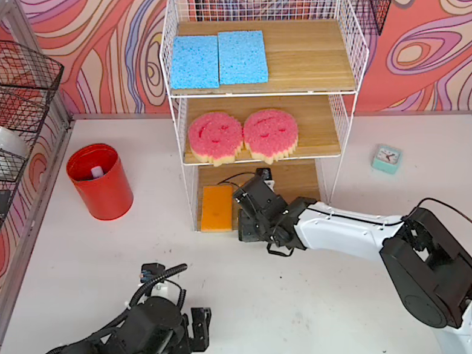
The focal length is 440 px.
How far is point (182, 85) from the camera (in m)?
0.687
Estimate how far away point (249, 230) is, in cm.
88.9
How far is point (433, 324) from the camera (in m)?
0.563
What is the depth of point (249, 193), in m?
0.777
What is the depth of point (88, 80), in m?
1.183
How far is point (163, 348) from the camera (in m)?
0.608
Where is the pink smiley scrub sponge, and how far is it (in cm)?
(216, 137), 80.7 cm
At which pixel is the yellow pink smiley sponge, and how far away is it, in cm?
(271, 135), 80.4 cm
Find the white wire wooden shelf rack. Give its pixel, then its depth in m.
(258, 77), 0.696 m
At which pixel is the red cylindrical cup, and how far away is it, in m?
(96, 170), 1.008 m
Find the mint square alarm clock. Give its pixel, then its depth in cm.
(388, 159), 111.4 cm
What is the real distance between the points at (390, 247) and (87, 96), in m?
0.970
